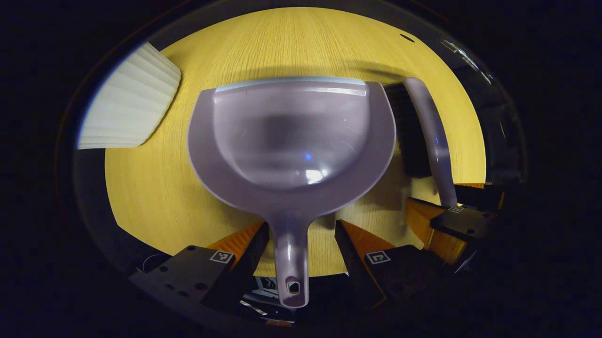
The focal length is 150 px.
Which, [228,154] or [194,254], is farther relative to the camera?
[228,154]

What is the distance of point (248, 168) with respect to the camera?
0.139m

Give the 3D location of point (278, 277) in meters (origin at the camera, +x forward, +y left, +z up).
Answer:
(0.087, 0.017, -0.095)

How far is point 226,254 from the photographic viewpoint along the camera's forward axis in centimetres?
7.2

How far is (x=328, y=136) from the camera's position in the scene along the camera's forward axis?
0.138 metres

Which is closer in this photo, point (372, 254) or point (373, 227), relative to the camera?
point (372, 254)

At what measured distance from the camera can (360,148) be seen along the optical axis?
13.6cm

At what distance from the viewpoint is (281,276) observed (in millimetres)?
87

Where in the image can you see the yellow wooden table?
[155, 197]

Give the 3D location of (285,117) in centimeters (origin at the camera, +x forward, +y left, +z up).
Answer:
(13.6, 1.5, 5.9)

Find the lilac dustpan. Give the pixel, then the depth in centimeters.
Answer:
(291, 141), 13.9 centimeters

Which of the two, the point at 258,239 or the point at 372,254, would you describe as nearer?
the point at 372,254

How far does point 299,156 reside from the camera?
0.456 feet

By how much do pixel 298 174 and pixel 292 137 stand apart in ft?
0.135

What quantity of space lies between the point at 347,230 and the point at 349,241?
0.052 feet

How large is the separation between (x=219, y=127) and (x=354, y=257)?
0.583ft

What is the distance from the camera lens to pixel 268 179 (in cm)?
13.8

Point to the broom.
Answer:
(430, 136)

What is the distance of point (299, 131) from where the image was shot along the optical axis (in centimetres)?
13.8

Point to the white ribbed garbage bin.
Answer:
(127, 112)
